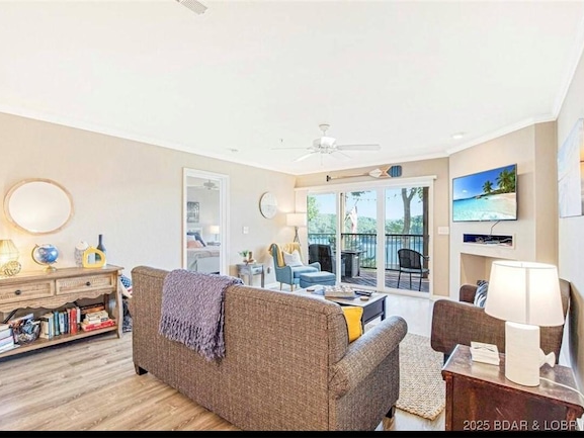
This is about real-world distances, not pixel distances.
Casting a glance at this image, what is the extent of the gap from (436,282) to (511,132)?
2557mm

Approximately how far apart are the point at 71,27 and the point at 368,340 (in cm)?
252

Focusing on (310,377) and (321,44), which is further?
(321,44)

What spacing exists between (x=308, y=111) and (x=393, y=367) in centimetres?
243

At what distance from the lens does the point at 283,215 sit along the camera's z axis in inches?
267

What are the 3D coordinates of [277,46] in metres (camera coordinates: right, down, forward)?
(-0.09, -1.14, 2.10)

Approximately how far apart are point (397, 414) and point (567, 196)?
211cm

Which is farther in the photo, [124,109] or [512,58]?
[124,109]

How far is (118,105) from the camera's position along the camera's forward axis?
10.2ft

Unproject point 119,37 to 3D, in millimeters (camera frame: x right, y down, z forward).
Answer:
(-1084, -1141, 1997)

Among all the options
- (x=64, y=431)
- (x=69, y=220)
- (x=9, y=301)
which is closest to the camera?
(x=64, y=431)

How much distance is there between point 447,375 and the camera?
64.5 inches

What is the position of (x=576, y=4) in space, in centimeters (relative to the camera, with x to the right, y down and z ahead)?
(153, -116, 176)

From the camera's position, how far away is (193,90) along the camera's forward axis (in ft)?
9.14

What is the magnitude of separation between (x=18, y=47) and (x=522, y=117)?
4606 millimetres

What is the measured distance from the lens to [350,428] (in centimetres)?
161

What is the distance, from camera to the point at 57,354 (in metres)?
3.02

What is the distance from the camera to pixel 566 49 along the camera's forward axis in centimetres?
218

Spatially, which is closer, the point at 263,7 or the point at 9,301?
the point at 263,7

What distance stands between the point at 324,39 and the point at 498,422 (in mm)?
2310

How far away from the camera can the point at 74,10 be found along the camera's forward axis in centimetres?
176

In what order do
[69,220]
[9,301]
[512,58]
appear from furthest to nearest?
[69,220] > [9,301] > [512,58]

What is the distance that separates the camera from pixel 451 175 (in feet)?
16.7
